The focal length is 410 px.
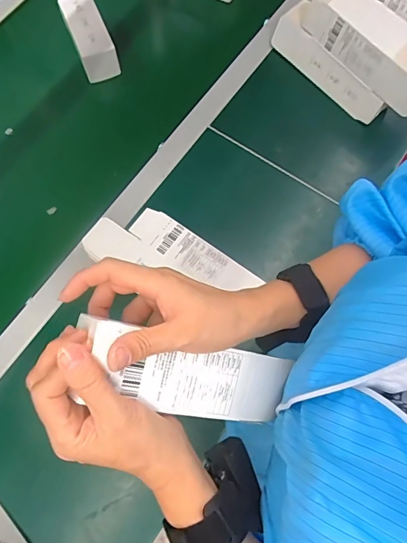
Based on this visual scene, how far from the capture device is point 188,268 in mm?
594

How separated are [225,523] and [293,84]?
69.6cm

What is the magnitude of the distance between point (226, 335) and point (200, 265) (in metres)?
0.300

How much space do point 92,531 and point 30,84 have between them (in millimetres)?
866

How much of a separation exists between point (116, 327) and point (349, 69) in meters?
0.608

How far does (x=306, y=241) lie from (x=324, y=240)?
0.091 feet

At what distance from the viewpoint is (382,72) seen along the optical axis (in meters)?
0.632

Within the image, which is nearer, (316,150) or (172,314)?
(172,314)

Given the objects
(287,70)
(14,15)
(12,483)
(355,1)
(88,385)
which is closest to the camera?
(88,385)

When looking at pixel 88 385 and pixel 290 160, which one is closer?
pixel 88 385

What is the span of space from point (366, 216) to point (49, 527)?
0.529m

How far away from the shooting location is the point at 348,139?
2.320ft

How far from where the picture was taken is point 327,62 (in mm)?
687

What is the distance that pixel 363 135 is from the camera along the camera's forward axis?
708mm

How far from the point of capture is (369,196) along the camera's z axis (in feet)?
1.143

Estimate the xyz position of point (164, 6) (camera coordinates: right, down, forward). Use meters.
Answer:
(-0.081, -0.548, 0.855)

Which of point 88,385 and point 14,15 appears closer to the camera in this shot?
point 88,385

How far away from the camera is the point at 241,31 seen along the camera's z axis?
84.6cm

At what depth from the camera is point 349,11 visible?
0.624 meters

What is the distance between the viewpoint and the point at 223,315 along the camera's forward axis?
0.302 m

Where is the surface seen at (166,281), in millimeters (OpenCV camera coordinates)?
(-27, 8, 300)

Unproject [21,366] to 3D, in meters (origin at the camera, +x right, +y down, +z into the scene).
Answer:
(-0.257, 0.135, 0.579)

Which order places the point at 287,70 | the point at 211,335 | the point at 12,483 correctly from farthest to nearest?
1. the point at 287,70
2. the point at 12,483
3. the point at 211,335
